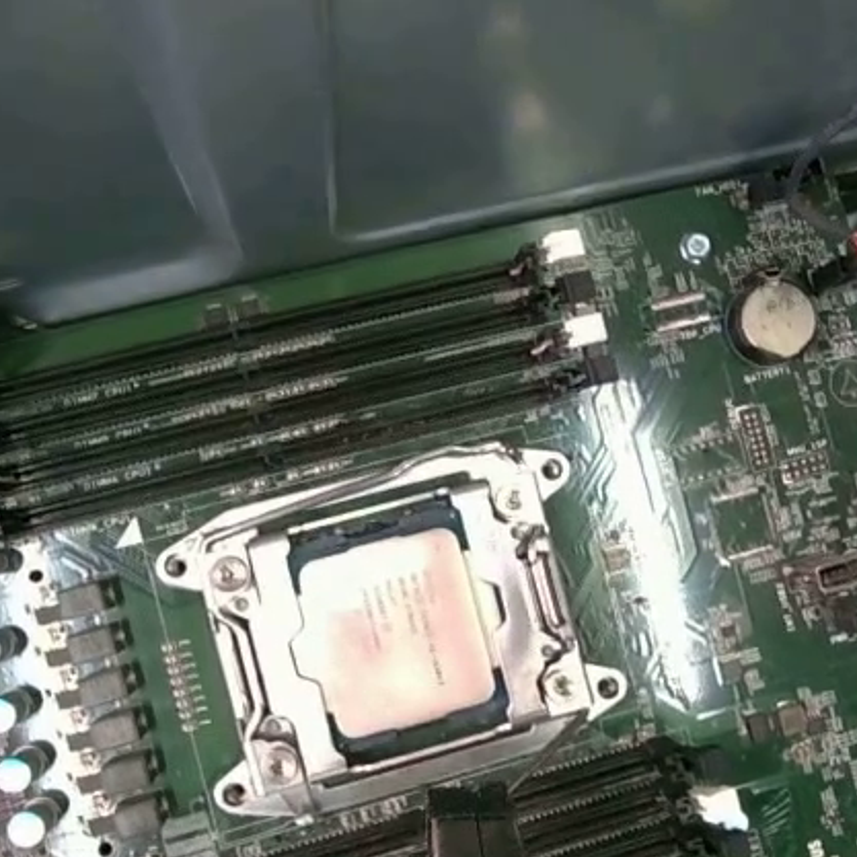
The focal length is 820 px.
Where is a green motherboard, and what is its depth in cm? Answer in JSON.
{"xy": [740, 514], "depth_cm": 20.9}
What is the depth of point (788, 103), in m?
0.180
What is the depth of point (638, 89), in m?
0.155
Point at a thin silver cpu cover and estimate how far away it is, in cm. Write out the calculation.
Position in the image: (389, 615)
Edge pixels: (224, 674), (560, 585)
Size in the image = √((560 − 224)² + (674 − 585)²) = 348 px
Real size ≈ 8.3 cm
Distance = focal length × real size ÷ size in the image = 820 × 8.3 ÷ 348 = 19.6 cm
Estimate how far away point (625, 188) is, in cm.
20.5
